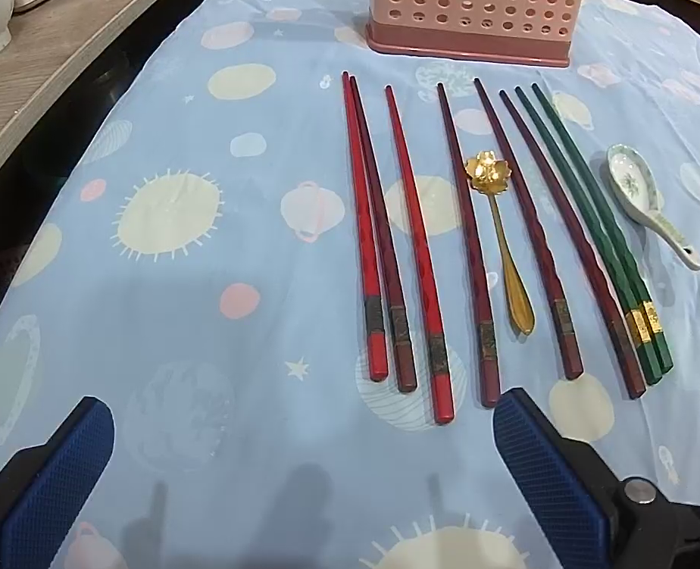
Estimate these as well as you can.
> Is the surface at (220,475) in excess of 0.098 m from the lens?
Yep
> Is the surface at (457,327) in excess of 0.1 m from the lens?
Yep
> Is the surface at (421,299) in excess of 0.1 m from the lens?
Yep
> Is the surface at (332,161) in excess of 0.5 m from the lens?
Nope
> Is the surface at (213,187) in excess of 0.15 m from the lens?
Yep
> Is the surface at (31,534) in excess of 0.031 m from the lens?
Yep
